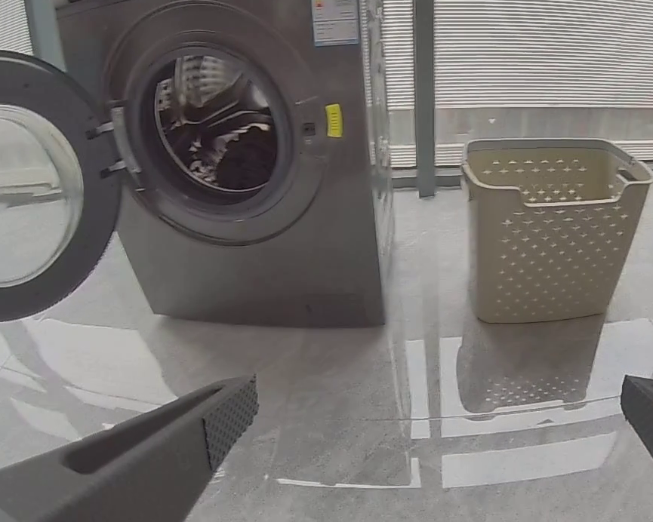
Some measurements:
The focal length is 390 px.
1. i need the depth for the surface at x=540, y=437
~59.1 cm.
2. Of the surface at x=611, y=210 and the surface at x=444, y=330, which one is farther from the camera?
The surface at x=444, y=330.
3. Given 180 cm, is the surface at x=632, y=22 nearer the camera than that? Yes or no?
Yes.
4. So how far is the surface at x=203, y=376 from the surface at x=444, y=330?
~52.1 cm.
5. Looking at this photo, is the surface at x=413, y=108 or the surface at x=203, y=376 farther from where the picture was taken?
The surface at x=413, y=108.
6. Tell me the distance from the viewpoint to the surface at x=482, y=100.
~118.8 cm.
